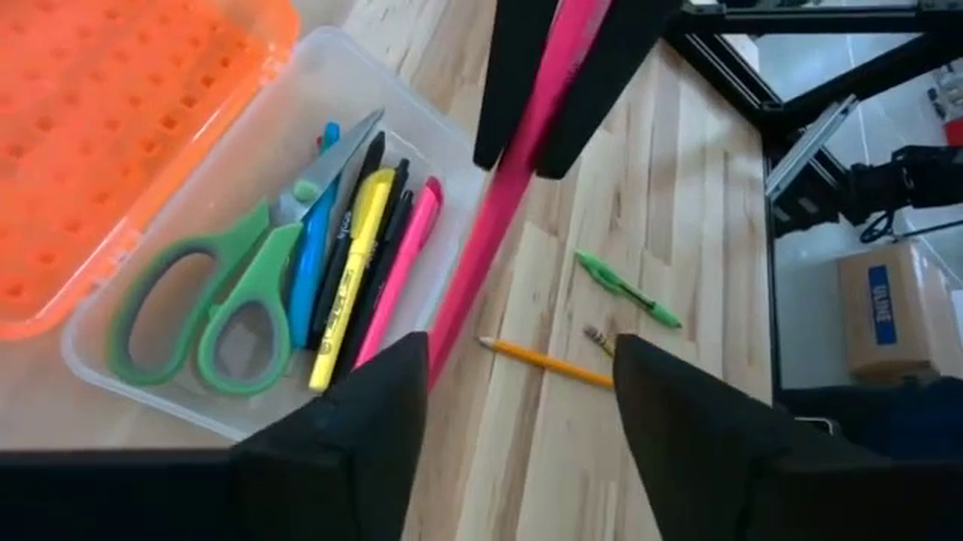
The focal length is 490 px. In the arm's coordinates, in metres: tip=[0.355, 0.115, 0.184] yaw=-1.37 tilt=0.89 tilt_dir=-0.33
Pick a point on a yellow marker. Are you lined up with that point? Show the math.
Yellow marker: at (376, 188)
Where the gripper would land if it went straight down: (320, 426)
Gap right in the picture ≈ 0.010 m
Gap up in the picture ≈ 0.135 m
Picture right, in the arm's axes = (cos(yaw), sin(yaw)) = (cos(-1.37), sin(-1.37)) = (0.199, -0.980)
Picture up, in the arm's axes = (-sin(yaw), cos(yaw)) = (0.980, 0.199)
Move = gap right × picture right + gap up × picture up = 0.010 × (0.199, -0.980) + 0.135 × (0.980, 0.199) = (0.134, 0.017) m
Target = tip + move = (0.355, 0.115) + (0.134, 0.017) = (0.489, 0.132) m
Length of the move = √(0.134² + 0.017²) = 0.135 m
Lined up (within 0.02 m)? 0.135 ≥ 0.02, so no
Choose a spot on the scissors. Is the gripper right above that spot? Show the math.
Scissors: at (259, 241)
Where the gripper would land if it went straight down: (320, 426)
Gap right in the picture ≈ -0.047 m
Gap up in the picture ≈ 0.086 m
Picture right, in the arm's axes = (cos(yaw), sin(yaw)) = (cos(-1.37), sin(-1.37)) = (0.199, -0.980)
Picture up, in the arm's axes = (-sin(yaw), cos(yaw)) = (0.980, 0.199)
Move = gap right × picture right + gap up × picture up = -0.047 × (0.199, -0.980) + 0.086 × (0.980, 0.199) = (0.075, 0.063) m
Target = tip + move = (0.355, 0.115) + (0.075, 0.063) = (0.430, 0.178) m
Length of the move = √(0.075² + 0.063²) = 0.098 m
Lined up (within 0.02 m)? 0.098 ≥ 0.02, so no
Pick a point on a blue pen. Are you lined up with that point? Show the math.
Blue pen: at (309, 263)
Where the gripper would land if it went straight down: (320, 426)
Gap right in the picture ≈ -0.021 m
Gap up in the picture ≈ 0.080 m
Picture right, in the arm's axes = (cos(yaw), sin(yaw)) = (cos(-1.37), sin(-1.37)) = (0.199, -0.980)
Picture up, in the arm's axes = (-sin(yaw), cos(yaw)) = (0.980, 0.199)
Move = gap right × picture right + gap up × picture up = -0.021 × (0.199, -0.980) + 0.080 × (0.980, 0.199) = (0.074, 0.037) m
Target = tip + move = (0.355, 0.115) + (0.074, 0.037) = (0.429, 0.152) m
Length of the move = √(0.074² + 0.037²) = 0.083 m
Lined up (within 0.02 m)? 0.083 ≥ 0.02, so no
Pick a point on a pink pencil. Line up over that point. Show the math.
Pink pencil: at (577, 23)
Where the gripper would land if it went straight down: (320, 426)
Gap right in the picture ≈ -0.018 m (measured parallel to the ground, though from here the point appears right of the landing spot)
Gap up in the picture ≈ 0.050 m
Picture right, in the arm's axes = (cos(yaw), sin(yaw)) = (cos(-1.37), sin(-1.37)) = (0.199, -0.980)
Picture up, in the arm's axes = (-sin(yaw), cos(yaw)) = (0.980, 0.199)
Move = gap right × picture right + gap up × picture up = -0.018 × (0.199, -0.980) + 0.050 × (0.980, 0.199) = (0.045, 0.028) m
Target = tip + move = (0.355, 0.115) + (0.045, 0.028) = (0.400, 0.143) m
Length of the move = √(0.045² + 0.028²) = 0.053 m
Already lined up (within 0.02 m)? 0.053 ≥ 0.02, so no
